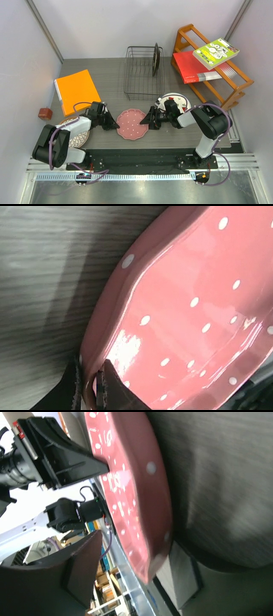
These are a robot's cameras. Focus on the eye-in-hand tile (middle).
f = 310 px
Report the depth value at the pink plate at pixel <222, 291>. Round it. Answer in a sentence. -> The camera's distance to the pink plate at pixel <222, 291> comes out to 20 cm.
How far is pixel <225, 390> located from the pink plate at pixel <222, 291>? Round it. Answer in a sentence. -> The segment joining pixel <225, 390> and the pink plate at pixel <222, 291> has a length of 10 cm.
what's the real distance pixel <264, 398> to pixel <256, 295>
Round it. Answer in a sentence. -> Taking depth into account, pixel <264, 398> and pixel <256, 295> are 33 cm apart.
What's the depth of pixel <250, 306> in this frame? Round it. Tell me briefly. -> The distance between the lens and pixel <250, 306> is 24 cm.
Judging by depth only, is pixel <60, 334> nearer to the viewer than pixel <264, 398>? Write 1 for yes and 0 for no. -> 1
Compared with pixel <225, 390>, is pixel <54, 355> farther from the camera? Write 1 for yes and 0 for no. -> 0
